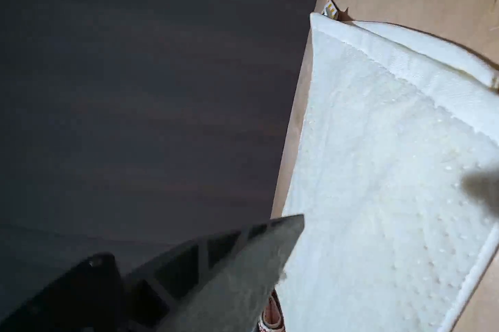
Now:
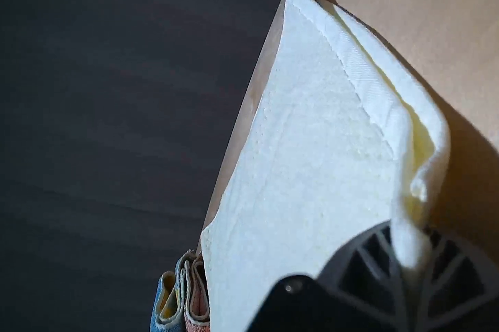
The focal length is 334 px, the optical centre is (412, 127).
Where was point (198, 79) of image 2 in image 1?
[242, 116]
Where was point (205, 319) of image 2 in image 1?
[278, 326]
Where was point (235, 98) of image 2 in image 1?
[278, 129]
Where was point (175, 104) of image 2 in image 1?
[224, 142]
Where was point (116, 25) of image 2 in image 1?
[160, 77]
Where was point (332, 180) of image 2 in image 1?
[376, 168]
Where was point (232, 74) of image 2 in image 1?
[273, 107]
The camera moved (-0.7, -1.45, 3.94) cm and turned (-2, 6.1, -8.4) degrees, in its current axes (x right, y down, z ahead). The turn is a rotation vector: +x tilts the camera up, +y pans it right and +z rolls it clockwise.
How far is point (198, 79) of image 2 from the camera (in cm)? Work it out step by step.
Match in image 1: (242, 116)
Lens distortion: too large to triangulate
Depth ≈ 90.7 cm
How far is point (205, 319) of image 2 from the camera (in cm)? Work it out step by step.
Match in image 1: (278, 326)
Lens distortion: too large to triangulate
Depth ≈ 35.6 cm
